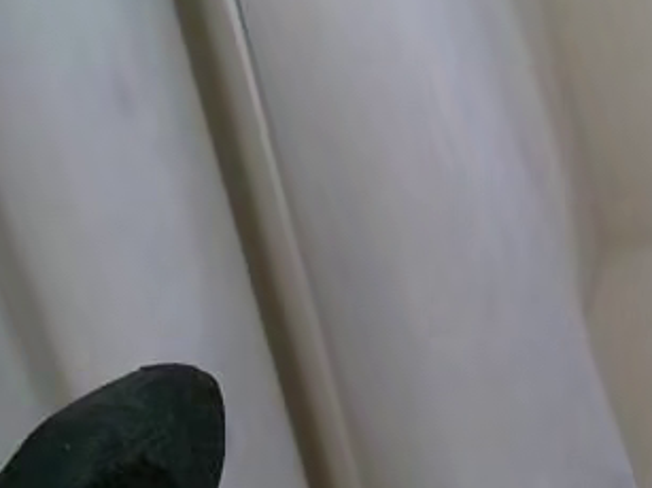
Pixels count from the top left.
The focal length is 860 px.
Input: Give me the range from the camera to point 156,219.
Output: From the viewpoint of this photo, point 156,219 is 122 millimetres away.
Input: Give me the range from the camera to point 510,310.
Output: From the viewpoint of this photo, point 510,310 is 126 millimetres away.
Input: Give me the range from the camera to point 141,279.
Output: From the viewpoint of this photo, point 141,279 is 114 millimetres away.
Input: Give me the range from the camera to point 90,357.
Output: From the viewpoint of this photo, point 90,357 is 126 millimetres away.
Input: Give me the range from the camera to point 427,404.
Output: From the viewpoint of this photo, point 427,404 is 125 millimetres away.
